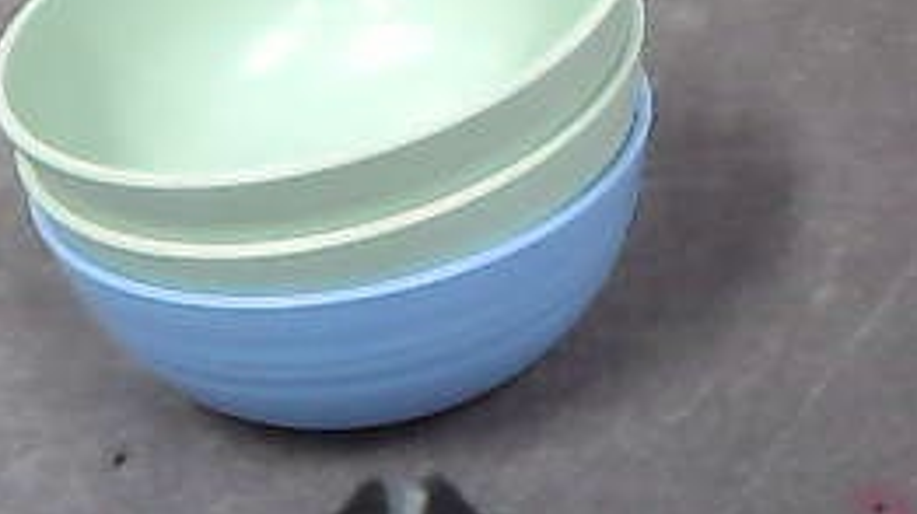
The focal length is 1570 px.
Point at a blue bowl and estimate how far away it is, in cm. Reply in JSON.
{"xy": [390, 351], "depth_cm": 29.8}
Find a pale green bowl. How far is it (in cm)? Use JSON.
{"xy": [313, 47], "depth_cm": 38.3}
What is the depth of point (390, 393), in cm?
30.8
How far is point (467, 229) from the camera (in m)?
0.284
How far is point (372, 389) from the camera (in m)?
0.306
